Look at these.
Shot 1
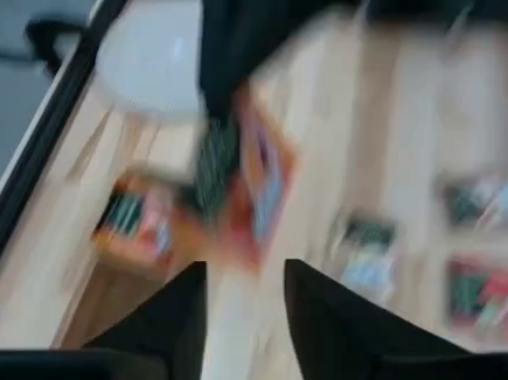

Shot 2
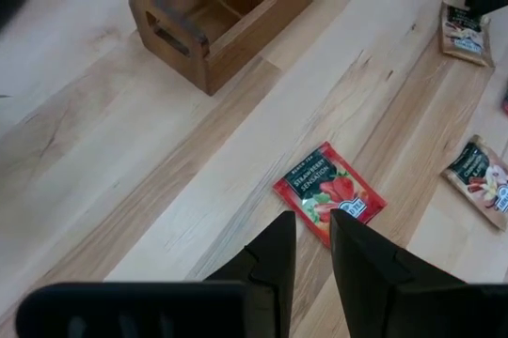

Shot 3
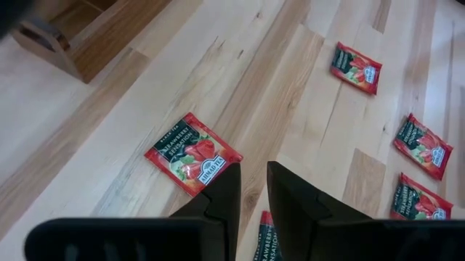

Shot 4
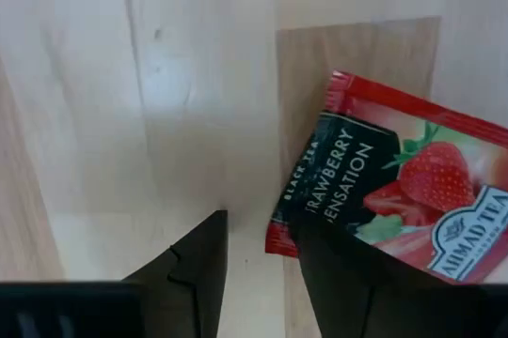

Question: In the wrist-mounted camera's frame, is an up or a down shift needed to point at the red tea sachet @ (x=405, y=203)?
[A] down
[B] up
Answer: [B] up

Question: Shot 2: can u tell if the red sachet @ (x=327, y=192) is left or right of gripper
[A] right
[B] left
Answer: [A] right

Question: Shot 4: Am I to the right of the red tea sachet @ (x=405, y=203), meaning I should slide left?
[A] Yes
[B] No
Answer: [B] No

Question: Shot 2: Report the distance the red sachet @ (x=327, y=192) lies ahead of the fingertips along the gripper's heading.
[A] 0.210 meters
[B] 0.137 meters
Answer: [B] 0.137 meters

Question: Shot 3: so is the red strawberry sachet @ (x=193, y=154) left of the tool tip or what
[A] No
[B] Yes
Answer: [B] Yes

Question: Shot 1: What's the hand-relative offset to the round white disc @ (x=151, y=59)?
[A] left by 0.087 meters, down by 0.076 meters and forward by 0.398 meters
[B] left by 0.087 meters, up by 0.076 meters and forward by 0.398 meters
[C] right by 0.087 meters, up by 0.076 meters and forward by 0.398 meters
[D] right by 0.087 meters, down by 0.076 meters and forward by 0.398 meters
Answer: [B] left by 0.087 meters, up by 0.076 meters and forward by 0.398 meters

